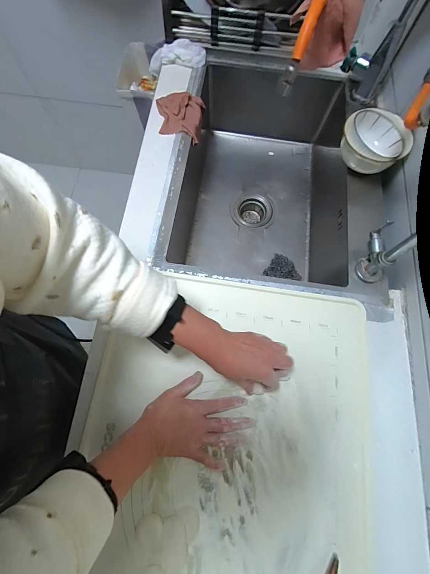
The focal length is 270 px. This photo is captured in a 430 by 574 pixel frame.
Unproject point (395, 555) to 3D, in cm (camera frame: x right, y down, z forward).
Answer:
(24.5, 36.5, 37.5)

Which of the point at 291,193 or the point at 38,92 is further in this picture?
the point at 38,92

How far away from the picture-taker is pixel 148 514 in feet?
1.308

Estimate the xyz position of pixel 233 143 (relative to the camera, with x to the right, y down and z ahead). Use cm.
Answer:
(5.9, -44.5, 85.3)

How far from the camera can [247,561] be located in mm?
388

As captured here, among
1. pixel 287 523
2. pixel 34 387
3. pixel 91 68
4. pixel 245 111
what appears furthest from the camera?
pixel 91 68

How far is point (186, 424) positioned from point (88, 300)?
0.239 metres

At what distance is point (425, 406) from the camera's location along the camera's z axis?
0.451 meters

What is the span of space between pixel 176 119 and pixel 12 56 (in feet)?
2.807

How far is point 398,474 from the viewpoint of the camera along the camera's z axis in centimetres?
42.3

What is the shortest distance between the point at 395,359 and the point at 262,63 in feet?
2.451

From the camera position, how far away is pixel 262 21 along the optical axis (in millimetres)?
613

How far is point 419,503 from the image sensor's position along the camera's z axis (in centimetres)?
40.9

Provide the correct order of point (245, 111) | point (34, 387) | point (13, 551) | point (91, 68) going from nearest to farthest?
point (13, 551), point (34, 387), point (245, 111), point (91, 68)

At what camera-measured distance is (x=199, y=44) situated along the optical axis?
67.8cm

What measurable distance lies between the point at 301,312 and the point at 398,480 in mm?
288

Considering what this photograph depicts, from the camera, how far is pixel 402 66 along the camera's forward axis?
0.621m

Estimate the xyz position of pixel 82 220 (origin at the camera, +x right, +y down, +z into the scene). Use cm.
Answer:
(-14.0, -7.0, 29.0)

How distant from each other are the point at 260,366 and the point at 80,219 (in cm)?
28.9

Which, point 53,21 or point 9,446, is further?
point 53,21

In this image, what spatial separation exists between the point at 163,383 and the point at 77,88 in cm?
122.0

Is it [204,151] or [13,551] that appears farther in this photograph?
[204,151]

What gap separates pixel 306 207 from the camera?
0.790m
